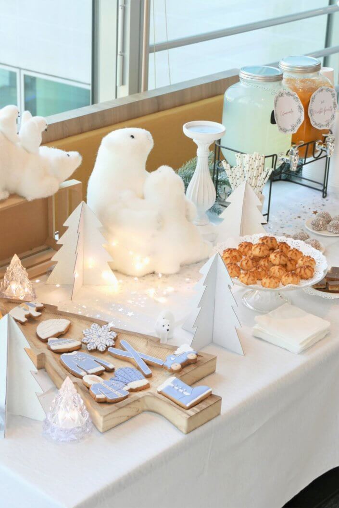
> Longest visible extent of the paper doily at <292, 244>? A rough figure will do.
about 0.3 m
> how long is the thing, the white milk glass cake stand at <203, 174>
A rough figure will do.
about 0.3 m
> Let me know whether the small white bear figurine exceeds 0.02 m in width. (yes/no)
yes
